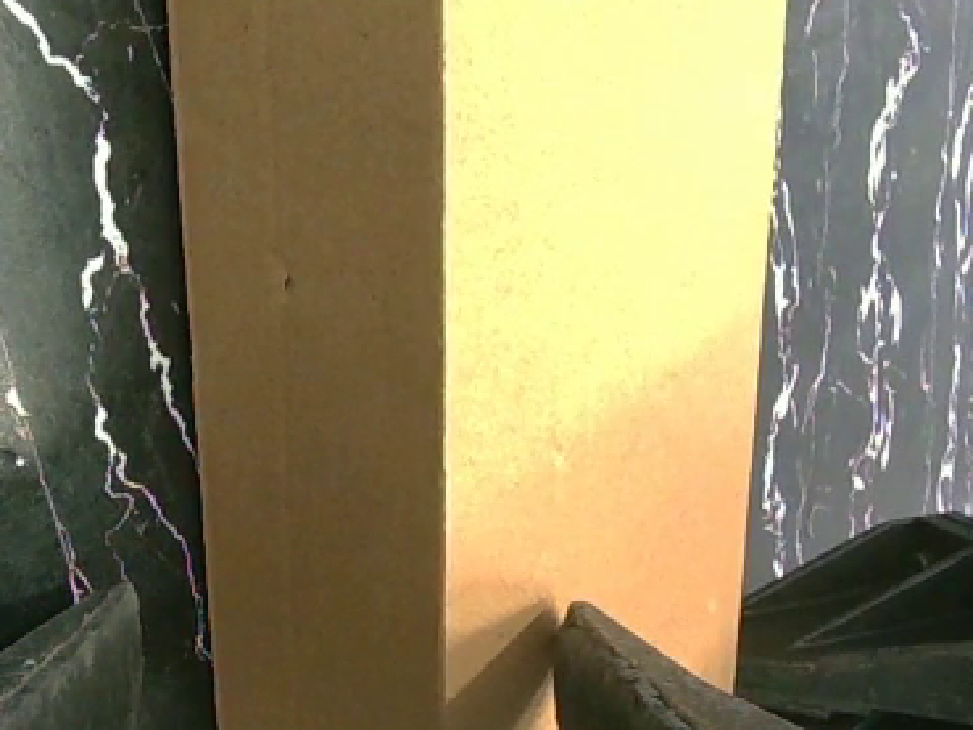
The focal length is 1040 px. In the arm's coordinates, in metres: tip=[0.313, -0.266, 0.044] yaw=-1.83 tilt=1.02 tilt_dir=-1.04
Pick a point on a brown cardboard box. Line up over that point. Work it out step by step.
Brown cardboard box: pixel (473, 80)
Where the gripper would land: (340, 625)
Error right in the picture ≈ -0.004 m
Error up in the picture ≈ 0.071 m
Picture right, in the arm's axes = (cos(yaw), sin(yaw)) = (cos(-1.83), sin(-1.83)) = (-0.256, -0.967)
Picture up, in the arm's axes = (-sin(yaw), cos(yaw)) = (0.967, -0.256)
Move = error right × picture right + error up × picture up = -0.004 × (-0.256, -0.967) + 0.071 × (0.967, -0.256) = (0.070, -0.014) m
Goal = tip + move = (0.313, -0.266) + (0.070, -0.014) = (0.383, -0.280) m
Length of the move = √(0.070² + (-0.014)²) = 0.071 m
Lined up before moving (within 0.02 m)? 0.071 ≥ 0.02, so no
